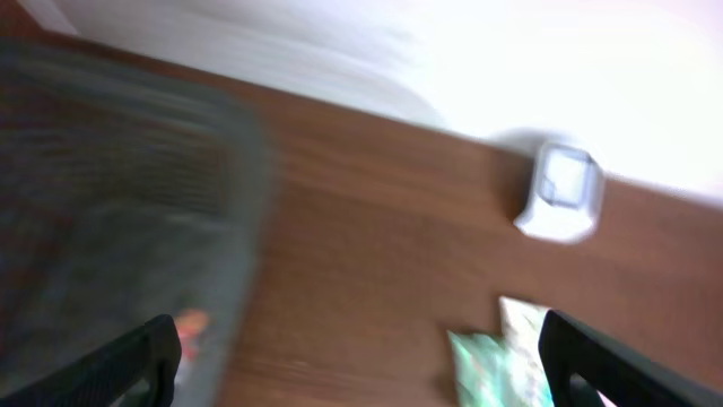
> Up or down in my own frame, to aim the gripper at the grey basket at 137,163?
Down.
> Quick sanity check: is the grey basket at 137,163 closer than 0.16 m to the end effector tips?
Nope.
